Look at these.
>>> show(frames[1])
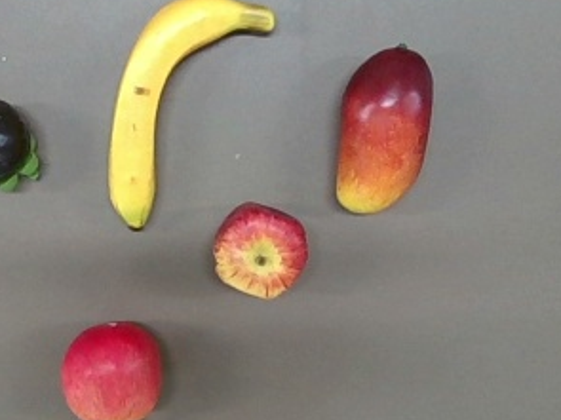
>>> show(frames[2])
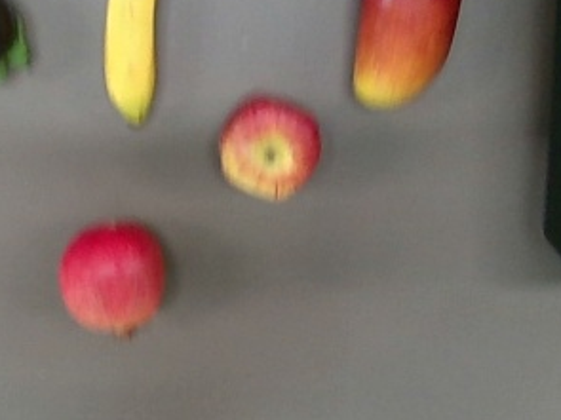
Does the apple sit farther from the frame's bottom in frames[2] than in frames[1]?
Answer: Yes
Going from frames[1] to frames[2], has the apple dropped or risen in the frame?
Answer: Risen
